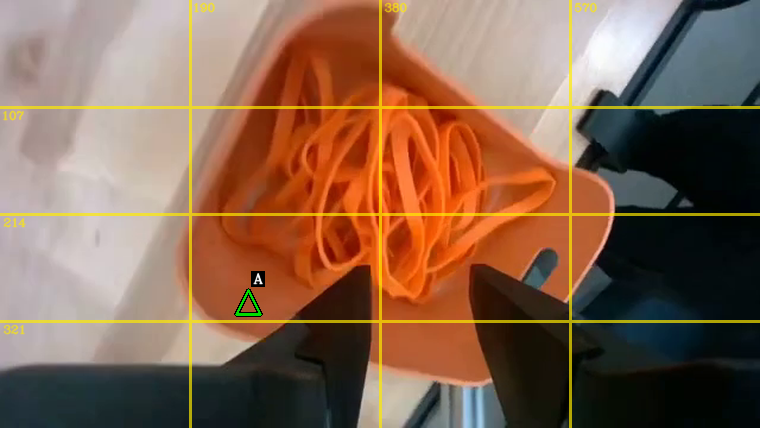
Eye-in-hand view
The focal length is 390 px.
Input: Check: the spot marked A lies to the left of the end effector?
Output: Yes.
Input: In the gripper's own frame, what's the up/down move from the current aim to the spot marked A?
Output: 1.5 centimetres down.
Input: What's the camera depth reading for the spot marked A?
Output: 12.8 centimetres.
